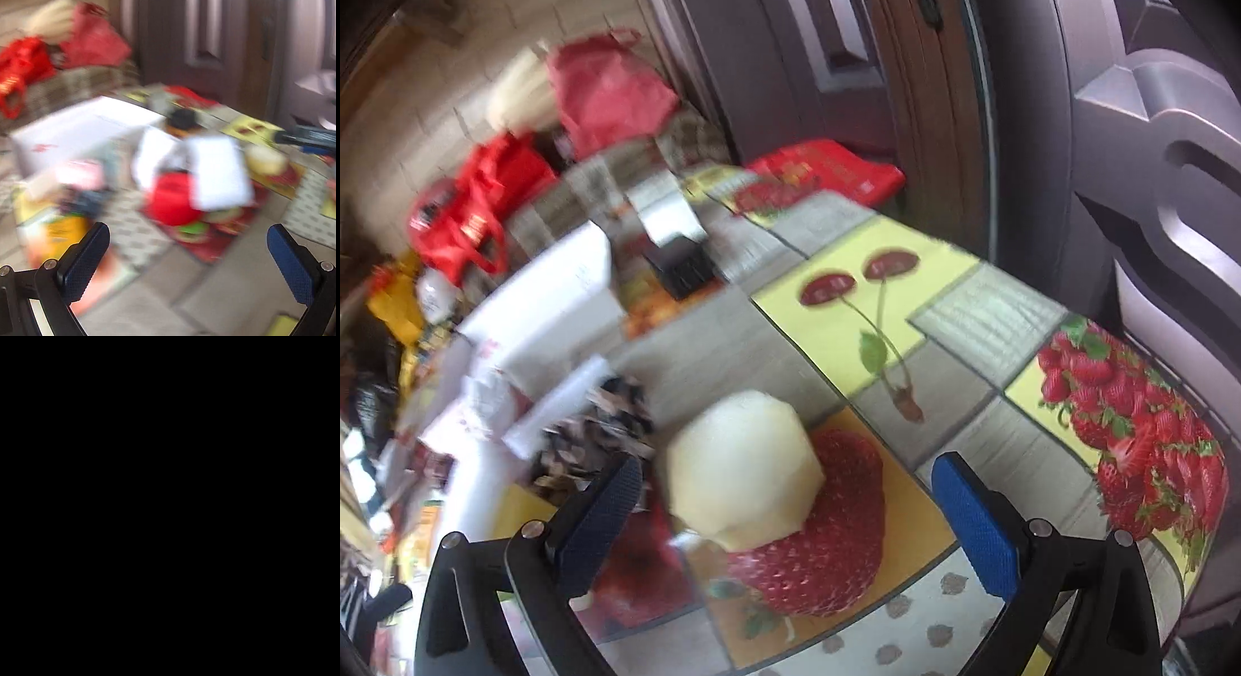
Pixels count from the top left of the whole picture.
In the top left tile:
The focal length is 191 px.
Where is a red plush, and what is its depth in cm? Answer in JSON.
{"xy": [172, 200], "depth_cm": 19.2}
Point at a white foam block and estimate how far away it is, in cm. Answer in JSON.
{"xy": [217, 177], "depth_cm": 18.4}
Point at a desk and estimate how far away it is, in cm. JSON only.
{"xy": [141, 318], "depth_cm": 12.9}
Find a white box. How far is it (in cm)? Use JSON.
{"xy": [79, 132], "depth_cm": 38.9}
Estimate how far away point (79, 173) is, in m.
0.223
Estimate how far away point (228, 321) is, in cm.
12.9
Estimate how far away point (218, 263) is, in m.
0.179
